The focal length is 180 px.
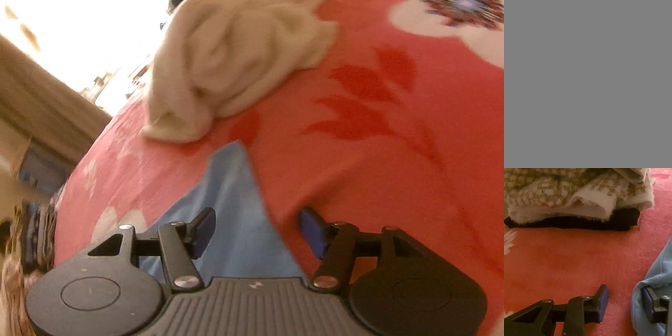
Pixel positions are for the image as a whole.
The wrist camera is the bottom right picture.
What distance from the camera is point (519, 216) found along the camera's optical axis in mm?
251

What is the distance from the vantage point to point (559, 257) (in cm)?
20.4

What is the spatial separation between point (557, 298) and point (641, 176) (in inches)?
6.24

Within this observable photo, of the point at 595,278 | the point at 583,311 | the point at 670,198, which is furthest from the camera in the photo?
the point at 670,198

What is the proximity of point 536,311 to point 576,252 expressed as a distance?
0.120 m

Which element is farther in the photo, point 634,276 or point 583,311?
point 634,276

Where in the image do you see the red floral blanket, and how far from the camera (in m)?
(558,257), 0.205 m

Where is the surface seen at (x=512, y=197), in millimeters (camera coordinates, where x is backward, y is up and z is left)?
(-226, 76, 112)

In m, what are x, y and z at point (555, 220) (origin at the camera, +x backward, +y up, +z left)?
(-0.244, 0.044, 0.047)

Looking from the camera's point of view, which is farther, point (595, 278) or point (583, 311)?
point (595, 278)

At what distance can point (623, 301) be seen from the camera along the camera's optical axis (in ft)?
0.502

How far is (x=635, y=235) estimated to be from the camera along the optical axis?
0.691 ft

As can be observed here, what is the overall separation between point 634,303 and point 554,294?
7.9cm

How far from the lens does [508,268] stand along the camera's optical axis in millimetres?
203

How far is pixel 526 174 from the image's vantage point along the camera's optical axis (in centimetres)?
21.3

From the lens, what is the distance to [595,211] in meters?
0.199

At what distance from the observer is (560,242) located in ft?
0.732

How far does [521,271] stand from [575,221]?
9.6 centimetres
